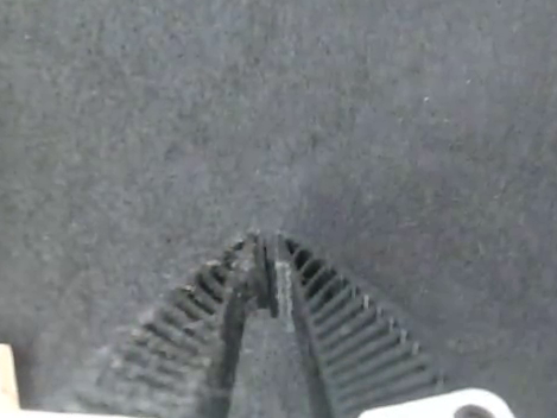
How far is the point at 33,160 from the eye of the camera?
0.463ft

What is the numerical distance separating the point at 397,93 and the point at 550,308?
2.77 inches

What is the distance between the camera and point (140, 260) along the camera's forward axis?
0.471ft

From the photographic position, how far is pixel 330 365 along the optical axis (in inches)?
3.59

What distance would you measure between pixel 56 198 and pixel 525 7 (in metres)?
0.129

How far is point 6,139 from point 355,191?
9.0 cm

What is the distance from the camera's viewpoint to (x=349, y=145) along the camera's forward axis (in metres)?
0.138

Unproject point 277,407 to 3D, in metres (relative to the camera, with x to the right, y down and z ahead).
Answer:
(0.000, 0.053, 0.148)

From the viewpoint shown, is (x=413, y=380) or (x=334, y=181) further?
(x=334, y=181)

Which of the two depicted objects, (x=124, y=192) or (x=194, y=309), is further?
(x=124, y=192)

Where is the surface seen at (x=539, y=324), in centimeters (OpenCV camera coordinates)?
(7.0, 3.1, 14.3)

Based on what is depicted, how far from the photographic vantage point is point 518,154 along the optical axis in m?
0.137

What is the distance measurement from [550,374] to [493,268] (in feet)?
0.109

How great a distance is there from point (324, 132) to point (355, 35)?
0.026 meters

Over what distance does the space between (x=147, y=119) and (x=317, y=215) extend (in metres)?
0.050

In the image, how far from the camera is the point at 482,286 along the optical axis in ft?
0.465

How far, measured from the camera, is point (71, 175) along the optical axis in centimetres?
14.1

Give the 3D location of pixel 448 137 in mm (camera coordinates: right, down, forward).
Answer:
(44, -19, 137)

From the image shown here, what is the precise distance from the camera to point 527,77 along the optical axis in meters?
0.134

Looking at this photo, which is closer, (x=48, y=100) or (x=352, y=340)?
(x=352, y=340)

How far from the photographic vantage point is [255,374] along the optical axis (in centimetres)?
14.7
